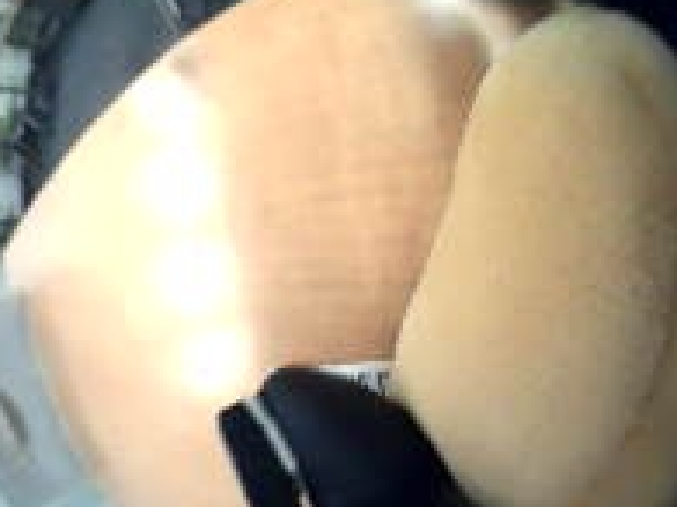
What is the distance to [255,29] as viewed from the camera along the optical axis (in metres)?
0.104

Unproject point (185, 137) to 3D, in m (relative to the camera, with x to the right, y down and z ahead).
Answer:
(-0.076, -0.063, 0.118)

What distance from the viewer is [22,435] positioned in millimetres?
141

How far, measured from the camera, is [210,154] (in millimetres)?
117

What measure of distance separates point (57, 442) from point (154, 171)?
43.2cm

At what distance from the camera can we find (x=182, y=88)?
11.5 centimetres

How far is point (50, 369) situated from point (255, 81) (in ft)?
1.347

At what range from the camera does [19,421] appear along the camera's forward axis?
142mm

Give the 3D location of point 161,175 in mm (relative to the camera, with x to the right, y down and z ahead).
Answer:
(-96, -45, 125)

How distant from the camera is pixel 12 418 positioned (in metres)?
0.134

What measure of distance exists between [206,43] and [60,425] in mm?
494

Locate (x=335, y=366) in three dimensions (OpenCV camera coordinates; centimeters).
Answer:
(0.1, 5.0, 12.0)

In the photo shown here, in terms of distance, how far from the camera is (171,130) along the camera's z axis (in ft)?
0.392

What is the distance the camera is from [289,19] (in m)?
0.101

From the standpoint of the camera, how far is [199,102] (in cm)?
11.5
